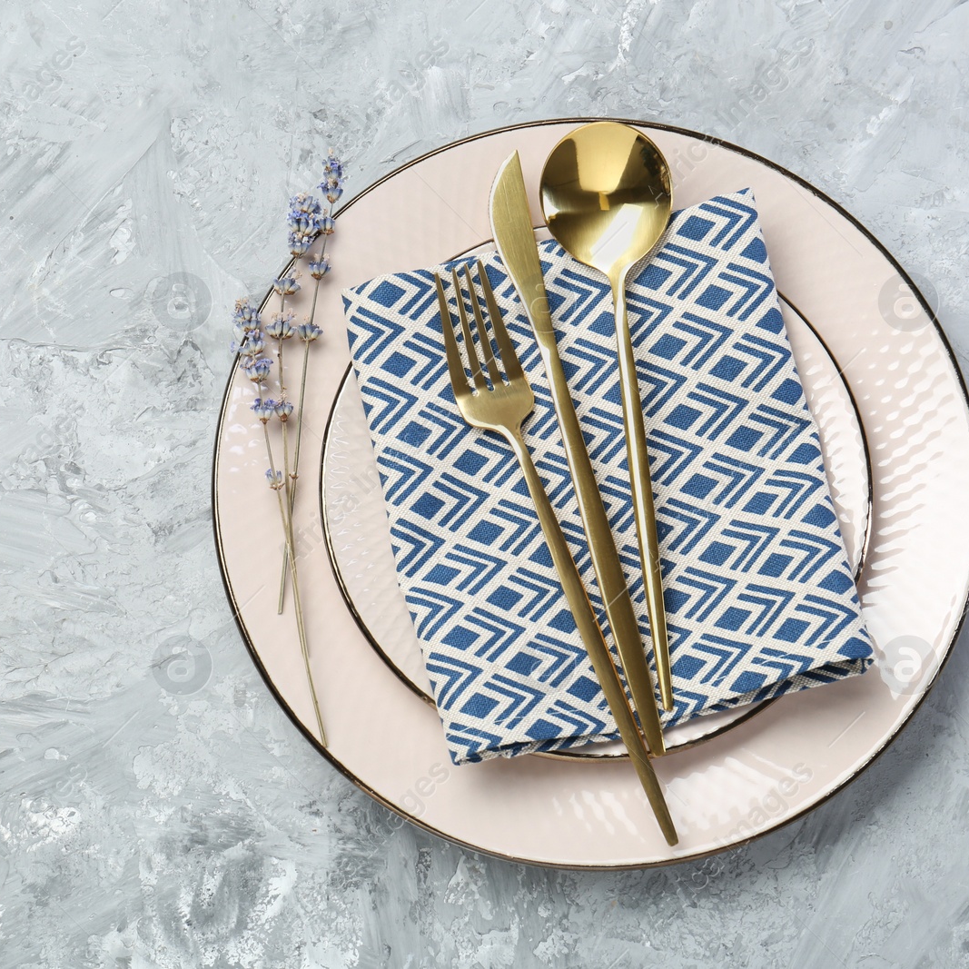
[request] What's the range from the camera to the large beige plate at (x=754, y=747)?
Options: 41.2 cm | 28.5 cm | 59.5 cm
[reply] 41.2 cm
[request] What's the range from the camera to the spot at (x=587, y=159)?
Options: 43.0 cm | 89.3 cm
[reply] 43.0 cm
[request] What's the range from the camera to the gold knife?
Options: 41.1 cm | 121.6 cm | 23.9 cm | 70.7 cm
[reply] 41.1 cm
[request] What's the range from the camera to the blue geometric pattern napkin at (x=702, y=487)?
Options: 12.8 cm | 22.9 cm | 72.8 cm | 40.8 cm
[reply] 40.8 cm
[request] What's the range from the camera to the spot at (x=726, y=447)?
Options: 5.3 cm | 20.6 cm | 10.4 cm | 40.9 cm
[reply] 40.9 cm
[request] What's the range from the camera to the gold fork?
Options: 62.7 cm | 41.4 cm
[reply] 41.4 cm
